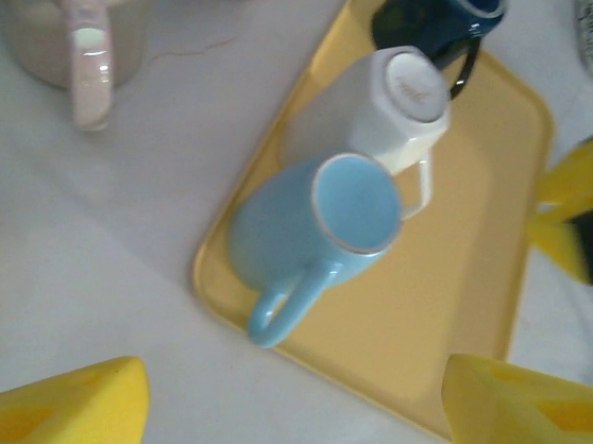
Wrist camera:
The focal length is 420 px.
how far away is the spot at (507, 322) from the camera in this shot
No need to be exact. Around 38 centimetres
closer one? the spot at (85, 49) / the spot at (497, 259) The spot at (85, 49)
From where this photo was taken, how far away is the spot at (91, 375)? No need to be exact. Around 8 centimetres
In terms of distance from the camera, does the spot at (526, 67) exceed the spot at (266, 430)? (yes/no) Yes
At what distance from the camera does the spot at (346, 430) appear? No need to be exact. Around 29 centimetres
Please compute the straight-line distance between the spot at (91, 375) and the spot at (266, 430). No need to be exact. Around 22 centimetres
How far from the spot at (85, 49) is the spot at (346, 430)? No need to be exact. Around 28 centimetres
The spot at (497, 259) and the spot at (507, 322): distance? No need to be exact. Around 6 centimetres
